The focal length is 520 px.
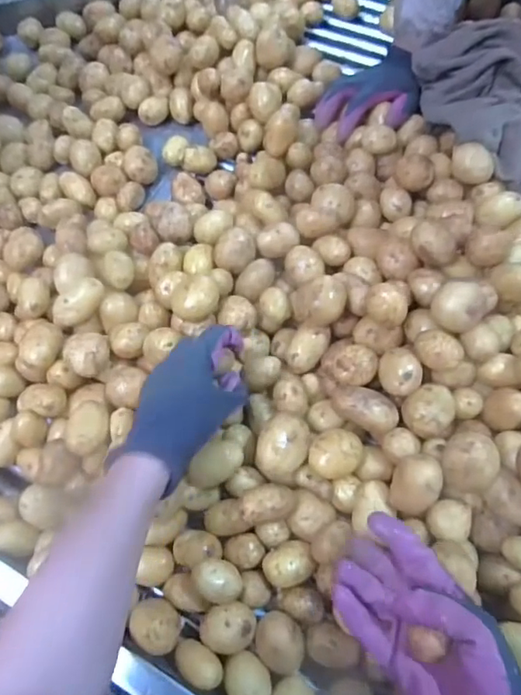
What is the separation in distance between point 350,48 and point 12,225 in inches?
21.76

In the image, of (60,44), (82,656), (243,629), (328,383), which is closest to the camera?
(82,656)

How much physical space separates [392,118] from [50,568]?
2.021ft

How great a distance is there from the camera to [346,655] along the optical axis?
16.97 inches

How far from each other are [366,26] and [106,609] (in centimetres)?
84.8

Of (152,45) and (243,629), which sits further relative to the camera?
(152,45)

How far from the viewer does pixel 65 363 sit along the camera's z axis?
0.530 metres

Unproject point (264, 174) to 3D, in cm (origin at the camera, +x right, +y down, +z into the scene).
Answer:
(0.4, -20.6, 61.6)

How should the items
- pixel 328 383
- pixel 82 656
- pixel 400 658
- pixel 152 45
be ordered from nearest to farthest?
pixel 82 656 → pixel 400 658 → pixel 328 383 → pixel 152 45

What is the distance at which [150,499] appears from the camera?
371 millimetres

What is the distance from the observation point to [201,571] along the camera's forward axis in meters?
0.440

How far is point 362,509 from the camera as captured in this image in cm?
45.4

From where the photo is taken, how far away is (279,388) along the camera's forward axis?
0.498 m

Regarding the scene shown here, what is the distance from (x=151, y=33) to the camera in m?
0.720

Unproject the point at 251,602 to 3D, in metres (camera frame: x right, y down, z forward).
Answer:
(-0.008, 0.226, 0.456)

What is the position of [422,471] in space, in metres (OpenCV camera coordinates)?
(0.134, 0.104, 0.432)

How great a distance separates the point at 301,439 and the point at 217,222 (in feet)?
0.854

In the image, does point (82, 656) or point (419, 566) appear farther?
point (419, 566)

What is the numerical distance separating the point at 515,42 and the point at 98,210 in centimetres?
52.7

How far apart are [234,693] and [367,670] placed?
11.3 cm

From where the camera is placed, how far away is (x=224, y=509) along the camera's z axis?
485 mm

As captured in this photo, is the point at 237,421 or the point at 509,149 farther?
the point at 509,149

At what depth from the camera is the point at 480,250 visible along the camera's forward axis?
51.1 cm
